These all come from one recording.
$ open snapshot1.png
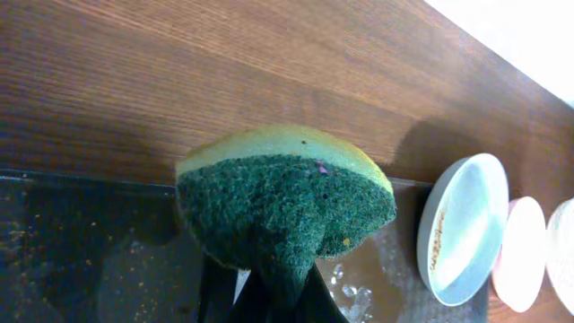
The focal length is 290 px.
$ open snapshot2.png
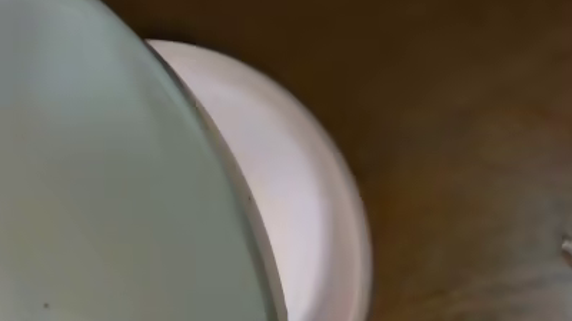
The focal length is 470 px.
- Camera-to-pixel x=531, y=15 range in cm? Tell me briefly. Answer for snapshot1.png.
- Roughly 36.5 cm from the viewpoint.
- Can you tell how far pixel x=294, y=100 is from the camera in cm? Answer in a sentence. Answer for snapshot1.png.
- The depth is 24.7 cm.
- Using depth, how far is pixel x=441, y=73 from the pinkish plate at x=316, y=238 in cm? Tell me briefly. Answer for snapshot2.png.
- Close to 8.8 cm.
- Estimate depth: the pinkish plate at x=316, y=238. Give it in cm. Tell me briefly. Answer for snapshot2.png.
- About 20.6 cm from the camera.
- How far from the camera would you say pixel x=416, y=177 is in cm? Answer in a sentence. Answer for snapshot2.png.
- Its depth is about 19.9 cm.
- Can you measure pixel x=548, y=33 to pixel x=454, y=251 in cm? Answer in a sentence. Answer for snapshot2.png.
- It comes to 9.7 cm.
